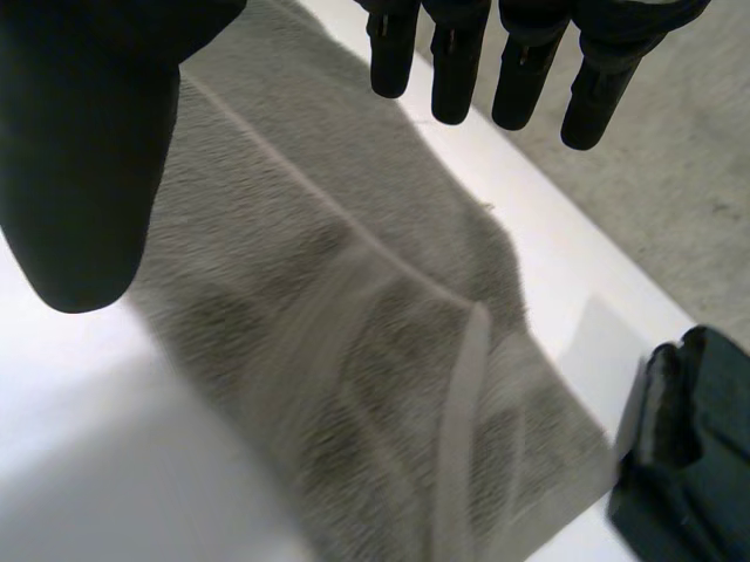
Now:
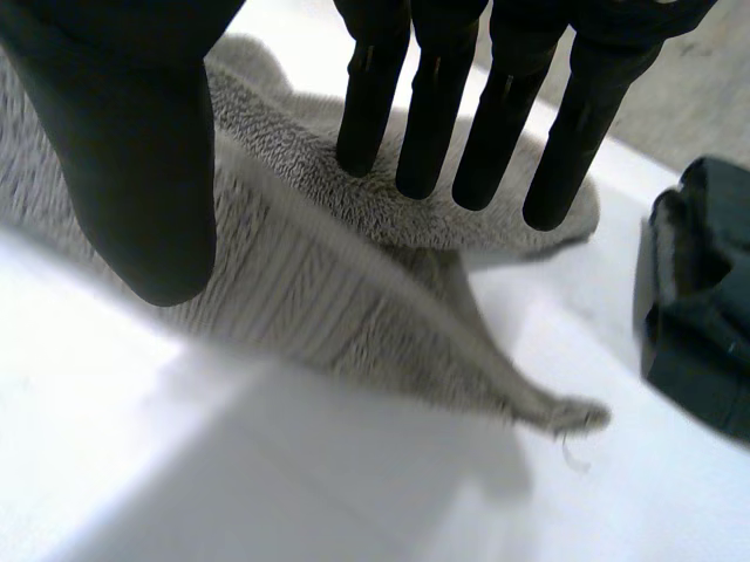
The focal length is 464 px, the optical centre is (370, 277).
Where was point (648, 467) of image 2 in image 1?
out of view
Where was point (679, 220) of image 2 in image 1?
[672, 374]
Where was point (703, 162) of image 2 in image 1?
[705, 331]
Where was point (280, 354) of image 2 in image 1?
hidden
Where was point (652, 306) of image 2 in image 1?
[629, 450]
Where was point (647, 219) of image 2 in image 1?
[645, 362]
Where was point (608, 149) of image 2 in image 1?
[625, 270]
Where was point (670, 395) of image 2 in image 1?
[625, 538]
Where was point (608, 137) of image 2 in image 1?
[630, 260]
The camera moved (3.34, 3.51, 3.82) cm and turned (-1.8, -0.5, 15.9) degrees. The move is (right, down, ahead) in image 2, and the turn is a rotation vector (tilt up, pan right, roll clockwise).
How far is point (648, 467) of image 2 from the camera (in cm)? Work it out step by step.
Same point in image 1: out of view, so can't triangulate
Estimated depth ≈ 17.3 cm
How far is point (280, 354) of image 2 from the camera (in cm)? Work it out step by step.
Same point in image 1: hidden, so can't triangulate
Estimated depth ≈ 15.2 cm
